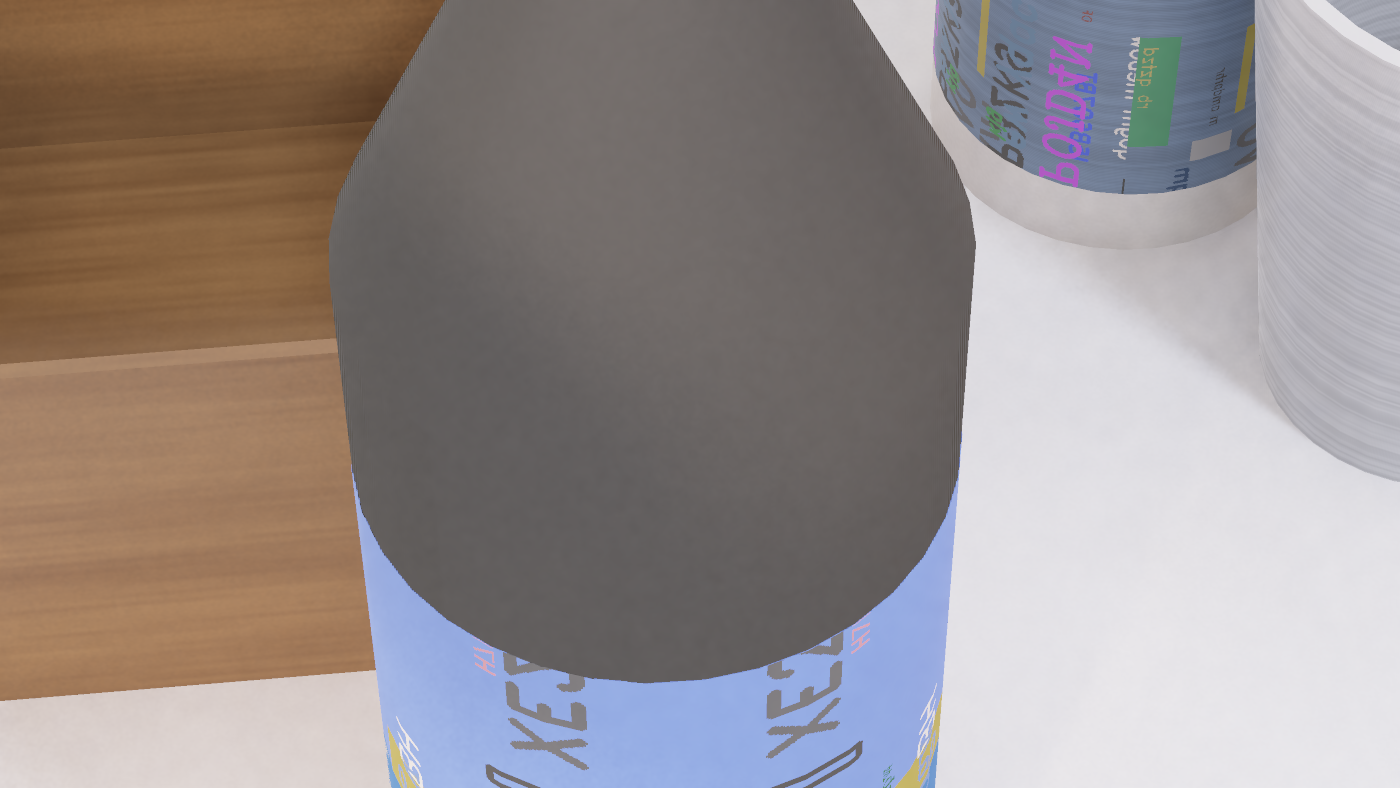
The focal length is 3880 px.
The real-world distance between the surface at column 962, row 466 and the surface at column 918, row 4 is approximately one hundred twelve millimetres.
The camera is separated from the surface at column 290, row 393 by five hundred eighty-five millimetres.
Compared with the surface at column 159, row 383, the surface at column 962, row 466 is farther from the lens by eighty-nine millimetres.
From the viewpoint of this photo, the surface at column 620, row 409 is four hundred twenty-six millimetres away.
